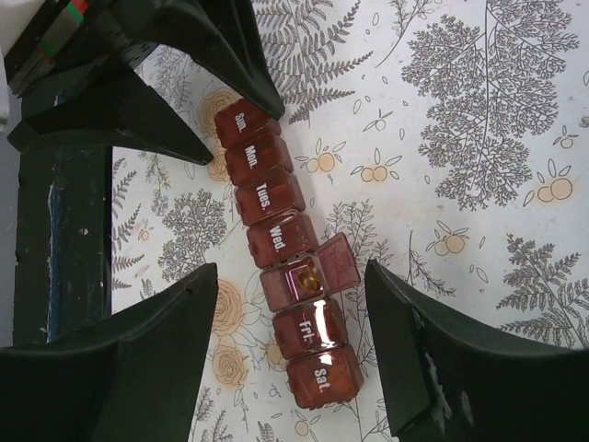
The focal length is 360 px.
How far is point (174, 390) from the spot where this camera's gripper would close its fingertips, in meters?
0.067

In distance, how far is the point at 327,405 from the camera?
8.86 inches

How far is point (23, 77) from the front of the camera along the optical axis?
0.527 ft

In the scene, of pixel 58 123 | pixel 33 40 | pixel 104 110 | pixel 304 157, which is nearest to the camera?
pixel 33 40

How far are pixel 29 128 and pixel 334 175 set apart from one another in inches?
6.59

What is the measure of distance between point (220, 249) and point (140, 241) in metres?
0.079

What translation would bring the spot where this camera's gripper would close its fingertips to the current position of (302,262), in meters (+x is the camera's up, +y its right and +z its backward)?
(-0.004, 0.006, -0.068)

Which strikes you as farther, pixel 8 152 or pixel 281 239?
pixel 8 152

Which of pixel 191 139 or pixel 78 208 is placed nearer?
pixel 191 139

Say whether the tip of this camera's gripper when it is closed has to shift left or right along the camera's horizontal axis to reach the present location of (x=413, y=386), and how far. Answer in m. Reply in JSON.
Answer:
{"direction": "right", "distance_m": 0.031}

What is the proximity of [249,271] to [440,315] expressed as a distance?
0.178 metres

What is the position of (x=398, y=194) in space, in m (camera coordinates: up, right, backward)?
(0.018, 0.063, -0.220)

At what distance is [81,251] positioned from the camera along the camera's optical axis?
12.88 inches

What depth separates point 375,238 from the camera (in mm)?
223

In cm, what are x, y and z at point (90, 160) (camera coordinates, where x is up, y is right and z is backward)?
(6.0, -19.0, -33.4)

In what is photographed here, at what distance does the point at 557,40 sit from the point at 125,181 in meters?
0.317

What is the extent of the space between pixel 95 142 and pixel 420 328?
20.4 cm

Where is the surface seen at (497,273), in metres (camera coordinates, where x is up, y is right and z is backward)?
(-0.026, 0.111, -0.196)

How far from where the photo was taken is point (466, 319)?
90 mm

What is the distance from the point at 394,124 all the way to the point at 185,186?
16.2cm

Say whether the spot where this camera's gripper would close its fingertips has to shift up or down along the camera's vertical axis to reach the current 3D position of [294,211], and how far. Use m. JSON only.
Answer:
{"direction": "up", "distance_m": 0.027}

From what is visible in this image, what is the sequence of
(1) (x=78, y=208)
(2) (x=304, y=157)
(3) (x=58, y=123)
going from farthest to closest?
(1) (x=78, y=208) > (2) (x=304, y=157) > (3) (x=58, y=123)

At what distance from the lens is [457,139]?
0.210m

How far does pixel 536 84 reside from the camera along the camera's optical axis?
0.197 meters

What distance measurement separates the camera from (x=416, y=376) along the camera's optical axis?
88 mm

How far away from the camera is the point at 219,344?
0.259 m
